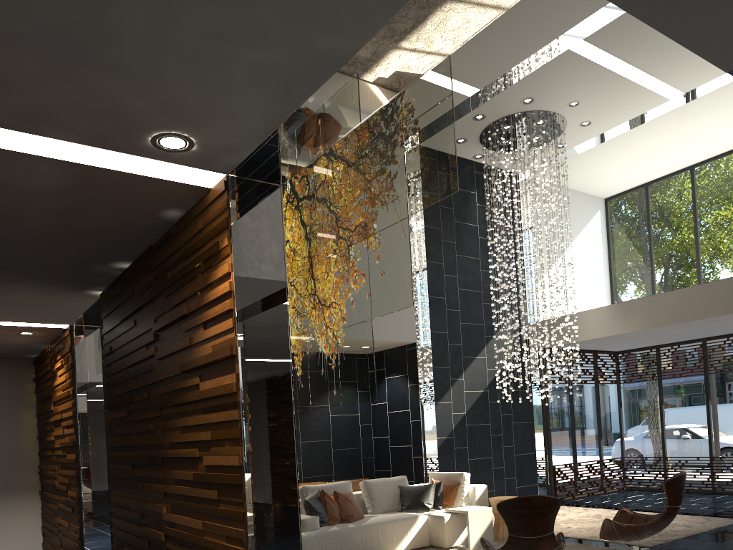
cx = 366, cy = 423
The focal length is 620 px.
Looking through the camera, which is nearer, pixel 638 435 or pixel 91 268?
pixel 91 268

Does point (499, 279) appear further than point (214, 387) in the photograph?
Yes

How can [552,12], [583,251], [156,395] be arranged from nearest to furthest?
[156,395]
[552,12]
[583,251]

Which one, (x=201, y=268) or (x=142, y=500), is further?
(x=142, y=500)

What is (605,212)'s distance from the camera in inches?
495

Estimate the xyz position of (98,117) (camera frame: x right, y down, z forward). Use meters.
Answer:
(-1.10, -1.26, 2.54)

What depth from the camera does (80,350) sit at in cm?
674

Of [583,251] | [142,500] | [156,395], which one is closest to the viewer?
[156,395]

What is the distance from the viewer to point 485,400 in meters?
10.3

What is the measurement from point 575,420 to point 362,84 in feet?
33.4

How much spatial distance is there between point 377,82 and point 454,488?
5.99m

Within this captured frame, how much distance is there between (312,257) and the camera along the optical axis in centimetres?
488

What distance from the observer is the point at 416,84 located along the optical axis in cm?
379

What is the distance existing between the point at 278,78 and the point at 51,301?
4143 millimetres

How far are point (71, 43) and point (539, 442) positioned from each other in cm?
1002

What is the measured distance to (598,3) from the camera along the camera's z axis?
6.68 metres

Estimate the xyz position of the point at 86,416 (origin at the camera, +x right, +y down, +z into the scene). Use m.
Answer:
(-3.06, -0.08, 6.74)

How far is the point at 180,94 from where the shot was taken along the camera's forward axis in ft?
7.91

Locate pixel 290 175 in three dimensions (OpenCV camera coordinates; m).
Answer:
(-0.39, -1.29, 3.21)

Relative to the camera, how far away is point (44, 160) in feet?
9.46

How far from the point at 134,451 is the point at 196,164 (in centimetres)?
247

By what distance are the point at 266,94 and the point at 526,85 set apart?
7061mm

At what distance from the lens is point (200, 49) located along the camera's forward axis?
2.14 metres
